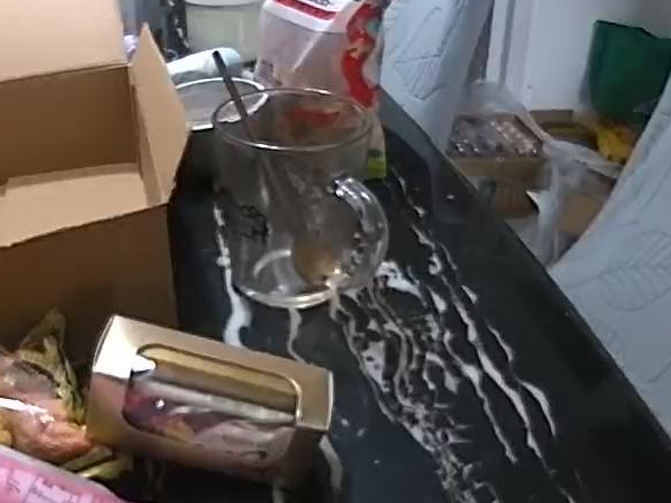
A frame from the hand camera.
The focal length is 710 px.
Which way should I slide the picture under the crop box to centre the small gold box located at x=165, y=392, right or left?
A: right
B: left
A
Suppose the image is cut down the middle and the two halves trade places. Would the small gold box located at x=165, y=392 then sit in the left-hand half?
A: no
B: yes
A
